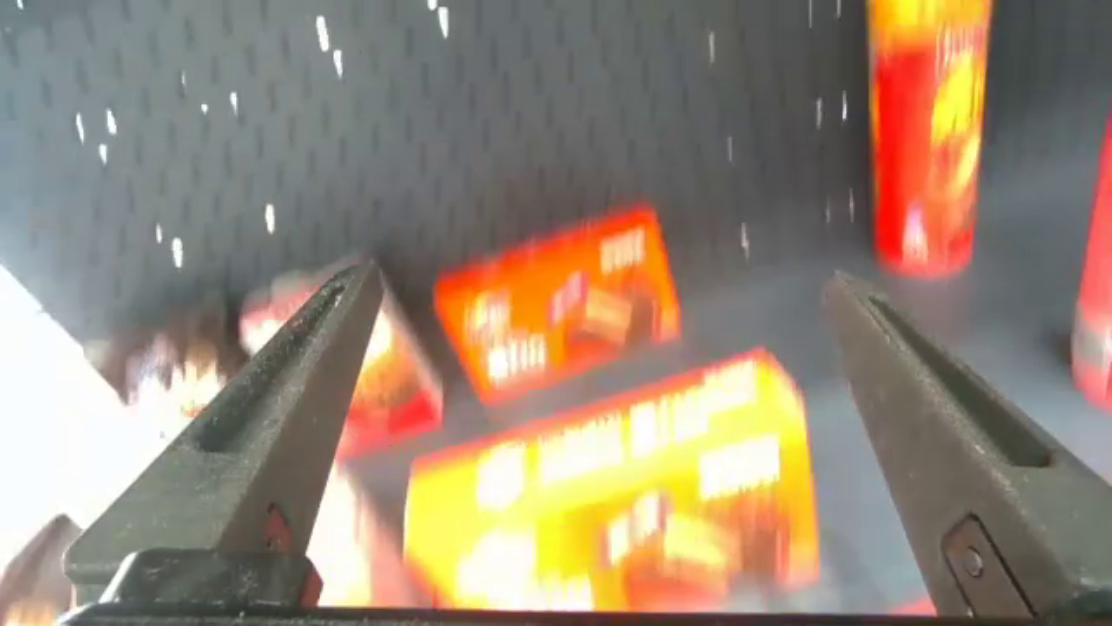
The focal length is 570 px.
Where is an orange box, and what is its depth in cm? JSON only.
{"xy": [619, 496], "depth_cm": 24.1}
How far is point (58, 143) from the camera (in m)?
0.378
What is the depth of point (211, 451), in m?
0.073
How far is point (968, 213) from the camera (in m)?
0.408
